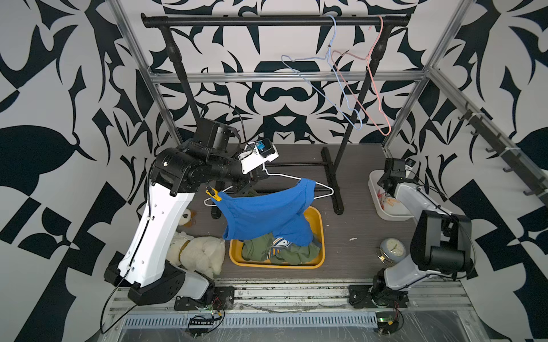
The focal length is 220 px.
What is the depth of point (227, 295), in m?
0.751
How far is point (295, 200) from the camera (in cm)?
62.3
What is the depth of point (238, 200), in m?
0.631
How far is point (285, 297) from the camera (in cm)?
76.7
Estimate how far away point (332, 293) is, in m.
0.774
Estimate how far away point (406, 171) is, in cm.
80.3
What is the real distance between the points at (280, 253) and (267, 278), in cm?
10.6
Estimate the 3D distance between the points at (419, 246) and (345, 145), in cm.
48.9
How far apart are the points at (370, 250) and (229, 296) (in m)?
0.560
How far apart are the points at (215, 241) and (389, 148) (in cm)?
107.6
